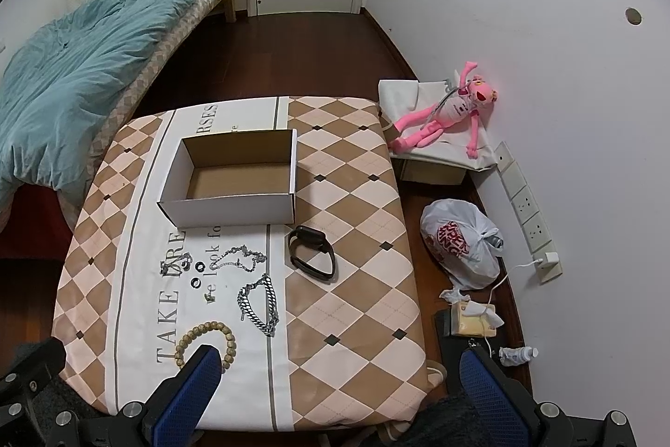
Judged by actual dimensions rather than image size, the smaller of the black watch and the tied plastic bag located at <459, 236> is the black watch.
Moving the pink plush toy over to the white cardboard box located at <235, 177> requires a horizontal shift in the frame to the left.
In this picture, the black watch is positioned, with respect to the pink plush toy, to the left.
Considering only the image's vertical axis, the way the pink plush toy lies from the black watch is up.
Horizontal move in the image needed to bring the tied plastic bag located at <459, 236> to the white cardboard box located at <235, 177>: left.
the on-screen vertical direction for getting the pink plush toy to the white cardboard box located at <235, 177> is down
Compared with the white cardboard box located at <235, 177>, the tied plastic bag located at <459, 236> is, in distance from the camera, farther.
